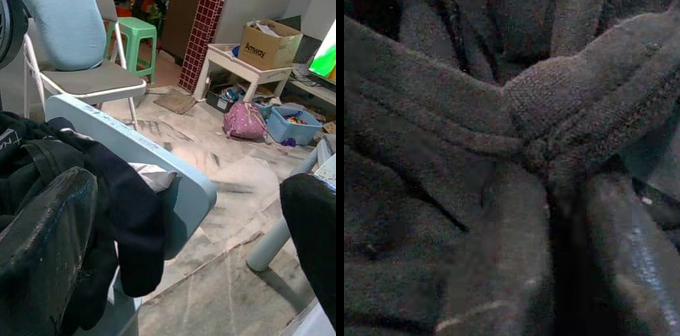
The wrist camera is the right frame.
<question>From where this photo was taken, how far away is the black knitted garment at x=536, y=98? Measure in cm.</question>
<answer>7.8 cm.</answer>
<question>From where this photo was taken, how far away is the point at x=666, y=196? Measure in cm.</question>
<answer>11.1 cm.</answer>
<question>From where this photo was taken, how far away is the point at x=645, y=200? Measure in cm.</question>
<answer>11.1 cm.</answer>
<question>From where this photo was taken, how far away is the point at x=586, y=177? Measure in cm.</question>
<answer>7.7 cm.</answer>
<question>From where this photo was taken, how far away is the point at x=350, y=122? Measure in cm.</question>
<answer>8.8 cm.</answer>
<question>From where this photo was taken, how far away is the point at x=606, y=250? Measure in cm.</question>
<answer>6.1 cm.</answer>
